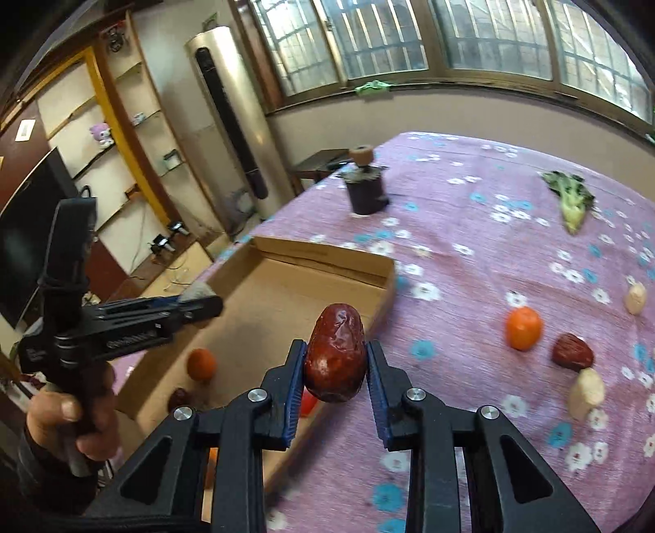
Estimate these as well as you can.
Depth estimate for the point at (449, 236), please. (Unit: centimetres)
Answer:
27.1 centimetres
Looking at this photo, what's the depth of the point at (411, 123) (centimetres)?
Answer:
110.2 centimetres
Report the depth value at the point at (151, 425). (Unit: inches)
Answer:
7.5 inches
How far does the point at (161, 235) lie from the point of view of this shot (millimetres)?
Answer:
1492 millimetres
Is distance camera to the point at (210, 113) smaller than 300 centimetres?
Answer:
yes
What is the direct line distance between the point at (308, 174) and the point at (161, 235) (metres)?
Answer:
1.140 metres
